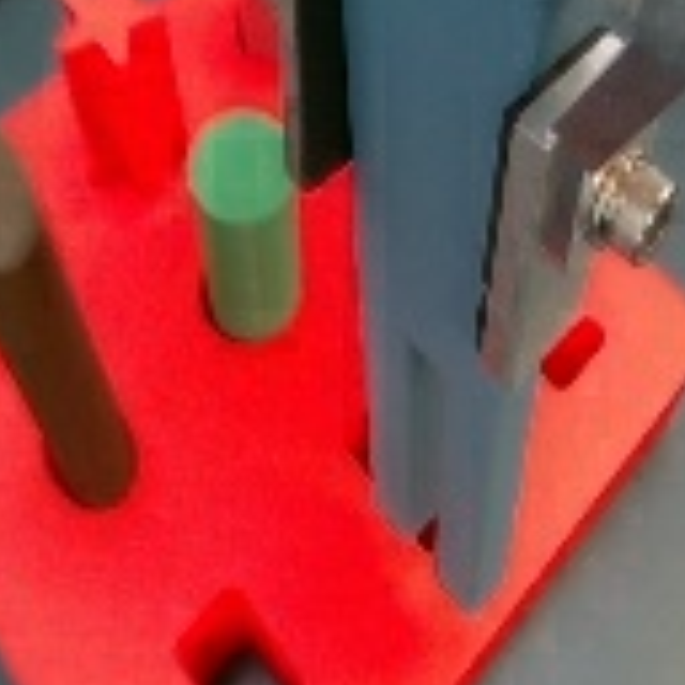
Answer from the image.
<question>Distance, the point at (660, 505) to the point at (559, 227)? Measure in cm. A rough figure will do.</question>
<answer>24 centimetres</answer>
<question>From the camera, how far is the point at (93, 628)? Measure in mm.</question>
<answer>251 millimetres</answer>
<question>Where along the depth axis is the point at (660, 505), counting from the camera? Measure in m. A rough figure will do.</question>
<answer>0.32 metres</answer>
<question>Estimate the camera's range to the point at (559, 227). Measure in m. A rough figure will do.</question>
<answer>0.11 metres</answer>
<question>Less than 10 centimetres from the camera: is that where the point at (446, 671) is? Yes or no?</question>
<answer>no</answer>
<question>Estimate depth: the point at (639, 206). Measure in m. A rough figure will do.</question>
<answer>0.10 metres</answer>
